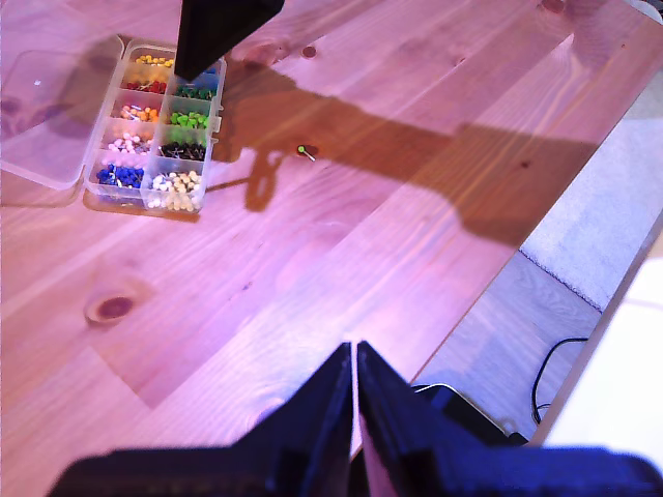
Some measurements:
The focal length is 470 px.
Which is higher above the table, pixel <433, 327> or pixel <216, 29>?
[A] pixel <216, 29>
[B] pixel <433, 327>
[A]
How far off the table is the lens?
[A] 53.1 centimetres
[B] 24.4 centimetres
[B]
